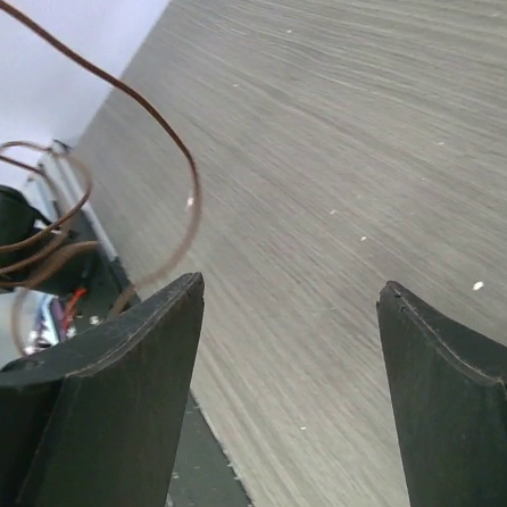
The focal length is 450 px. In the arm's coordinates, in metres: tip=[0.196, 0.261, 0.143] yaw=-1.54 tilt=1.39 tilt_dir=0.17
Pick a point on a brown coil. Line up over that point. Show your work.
Brown coil: at (51, 257)
Going straight down, the gripper lands at: (428, 352)
Offset right in the image ≈ -0.341 m
Offset up in the image ≈ 0.121 m
Image right, in the arm's axes = (cos(yaw), sin(yaw)) = (cos(-1.54), sin(-1.54)) = (0.031, -1.000)
Image up, in the arm's axes = (-sin(yaw), cos(yaw)) = (1.000, 0.031)
Move = offset right * image right + offset up * image up = -0.341 * (0.031, -1.000) + 0.121 * (1.000, 0.031) = (0.110, 0.345) m
Target = tip + move = (0.196, 0.261) + (0.110, 0.345) = (0.306, 0.606) m
Distance to move = sqrt(0.110^2 + 0.345^2) = 0.362 m
Lined up to begin with (within 0.02 m)? 0.362 >= 0.02, so no
